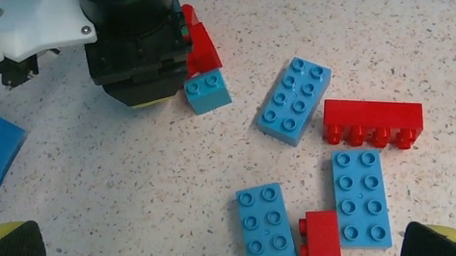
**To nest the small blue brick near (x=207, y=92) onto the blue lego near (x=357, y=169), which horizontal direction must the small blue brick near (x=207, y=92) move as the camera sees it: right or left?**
right

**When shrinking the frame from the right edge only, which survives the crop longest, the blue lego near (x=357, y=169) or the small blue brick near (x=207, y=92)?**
the small blue brick

